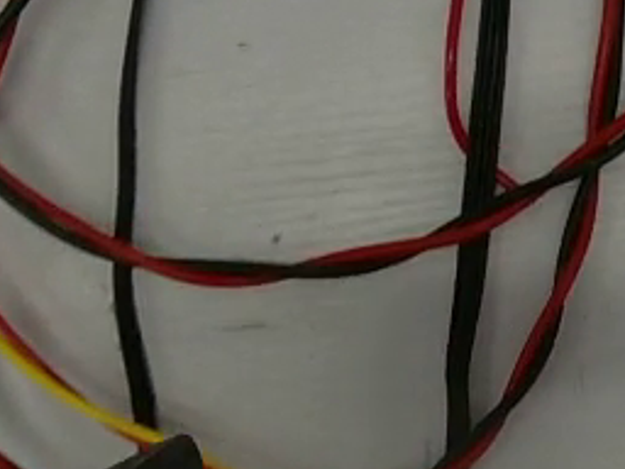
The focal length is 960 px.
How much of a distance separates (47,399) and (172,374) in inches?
1.27

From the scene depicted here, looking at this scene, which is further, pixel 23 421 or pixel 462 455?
pixel 23 421

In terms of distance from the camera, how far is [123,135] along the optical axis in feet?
0.790

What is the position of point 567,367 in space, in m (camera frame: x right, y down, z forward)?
(0.061, 0.032, 0.224)

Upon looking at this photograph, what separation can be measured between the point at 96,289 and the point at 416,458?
88mm

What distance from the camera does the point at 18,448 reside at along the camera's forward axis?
0.826 feet

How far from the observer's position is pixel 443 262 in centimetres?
22.9

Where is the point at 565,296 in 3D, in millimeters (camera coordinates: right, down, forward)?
(60, 14, 221)

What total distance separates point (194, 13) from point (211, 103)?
2.1cm

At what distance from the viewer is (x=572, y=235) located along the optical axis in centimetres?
22.1

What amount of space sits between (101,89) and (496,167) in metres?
0.095

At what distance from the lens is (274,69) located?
0.771ft

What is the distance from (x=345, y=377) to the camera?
23.5 centimetres

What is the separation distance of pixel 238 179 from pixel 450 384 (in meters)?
0.070

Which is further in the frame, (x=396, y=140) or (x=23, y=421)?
(x=23, y=421)

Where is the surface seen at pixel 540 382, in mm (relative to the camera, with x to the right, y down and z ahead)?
(55, 35, 225)

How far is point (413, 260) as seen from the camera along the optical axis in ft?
0.756

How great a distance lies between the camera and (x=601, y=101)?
8.61 inches

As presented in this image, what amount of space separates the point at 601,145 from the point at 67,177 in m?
0.127

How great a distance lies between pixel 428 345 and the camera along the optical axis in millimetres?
230
